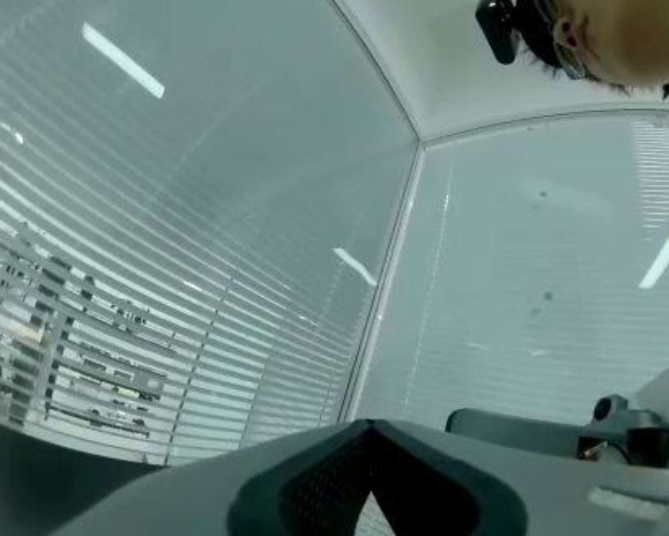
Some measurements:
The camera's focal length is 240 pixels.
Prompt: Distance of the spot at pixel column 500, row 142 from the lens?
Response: Looks like 80.8 cm.

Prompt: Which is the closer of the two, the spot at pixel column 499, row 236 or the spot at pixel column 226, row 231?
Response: The spot at pixel column 226, row 231 is in front.

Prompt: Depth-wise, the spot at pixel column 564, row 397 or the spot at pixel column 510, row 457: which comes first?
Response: The spot at pixel column 510, row 457 is closer.

